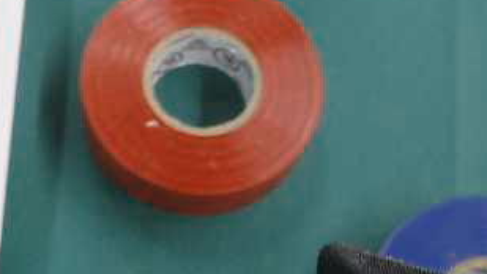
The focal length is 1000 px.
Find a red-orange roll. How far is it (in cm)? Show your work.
Position in the image: (178, 22)
Endpoints: (81, 95), (322, 95)
Span in pixels = 322 - 81 = 241 px
True span ~ 7.4 cm
Distance = focal length * true span / span in pixels = 1000 * 7.4 / 241 = 30.7 cm
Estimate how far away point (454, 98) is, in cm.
33.0
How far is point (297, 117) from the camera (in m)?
0.30
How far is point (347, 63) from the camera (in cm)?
33.2
